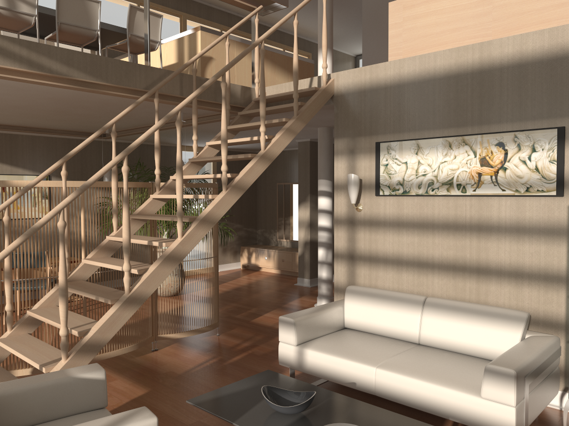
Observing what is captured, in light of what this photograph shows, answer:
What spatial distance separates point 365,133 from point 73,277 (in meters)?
2.80

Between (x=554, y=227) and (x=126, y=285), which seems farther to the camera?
(x=554, y=227)

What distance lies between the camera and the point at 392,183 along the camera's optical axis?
4.37 meters

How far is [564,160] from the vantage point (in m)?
3.44

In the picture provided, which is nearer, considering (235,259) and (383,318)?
(383,318)

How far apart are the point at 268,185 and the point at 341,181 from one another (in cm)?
544

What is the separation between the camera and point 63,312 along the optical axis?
9.60 ft

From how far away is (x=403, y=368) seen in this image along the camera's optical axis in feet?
10.5

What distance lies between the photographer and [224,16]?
959cm

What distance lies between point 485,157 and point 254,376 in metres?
2.38

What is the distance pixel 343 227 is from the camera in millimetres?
4761

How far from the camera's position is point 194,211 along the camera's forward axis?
24.1ft

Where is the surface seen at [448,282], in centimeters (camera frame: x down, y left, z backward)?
(57, -135, -406)

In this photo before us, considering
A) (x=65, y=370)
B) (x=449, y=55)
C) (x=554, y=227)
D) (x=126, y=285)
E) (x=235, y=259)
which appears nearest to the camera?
(x=65, y=370)

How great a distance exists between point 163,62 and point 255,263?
14.3 feet

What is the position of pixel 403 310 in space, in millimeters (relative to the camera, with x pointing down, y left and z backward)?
(760, -919, -3818)

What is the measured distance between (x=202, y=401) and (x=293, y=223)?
6.83 meters

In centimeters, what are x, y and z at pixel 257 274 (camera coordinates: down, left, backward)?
(116, 51, -928)

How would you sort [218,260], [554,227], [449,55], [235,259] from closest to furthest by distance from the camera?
1. [554,227]
2. [449,55]
3. [218,260]
4. [235,259]

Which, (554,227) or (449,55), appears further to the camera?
(449,55)

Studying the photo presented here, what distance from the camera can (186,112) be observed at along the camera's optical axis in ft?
18.9

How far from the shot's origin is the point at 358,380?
11.0 feet

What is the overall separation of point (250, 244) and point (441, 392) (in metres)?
7.50
